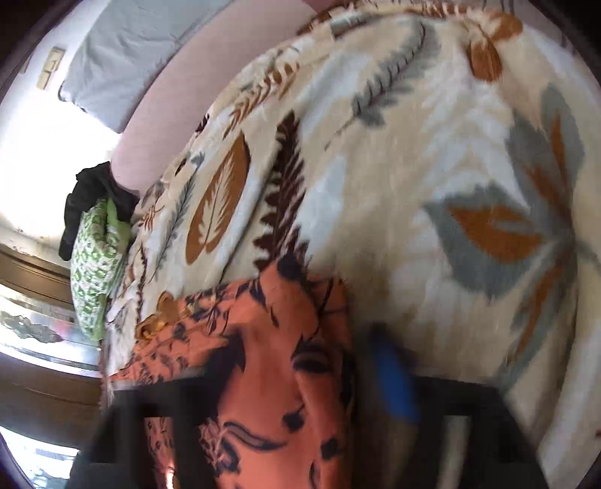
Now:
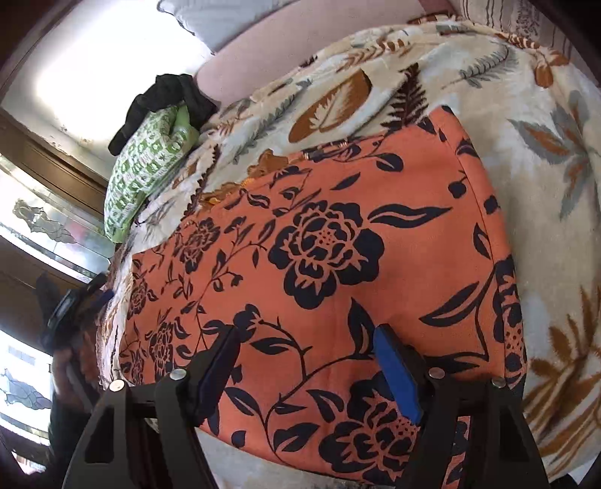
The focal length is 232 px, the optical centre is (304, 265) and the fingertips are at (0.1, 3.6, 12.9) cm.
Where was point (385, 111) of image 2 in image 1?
[258, 214]
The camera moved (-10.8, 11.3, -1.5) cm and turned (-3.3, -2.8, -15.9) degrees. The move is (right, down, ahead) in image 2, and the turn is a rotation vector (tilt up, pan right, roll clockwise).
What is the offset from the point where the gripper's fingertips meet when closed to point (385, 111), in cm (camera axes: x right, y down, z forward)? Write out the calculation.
Match in image 1: (258, 214)
Lens distortion: too large to triangulate
Estimated depth ≈ 21.0 cm
Right of the camera ≈ 9.2 cm
Down from the camera ≈ -17.6 cm
From the fingertips = (right, down, depth) − fingertips = (9.2, -17.6, 21.0) − (0.1, 3.6, 12.9) = (9.1, -21.2, 8.1) cm
Is that point where the fingertips would close? no
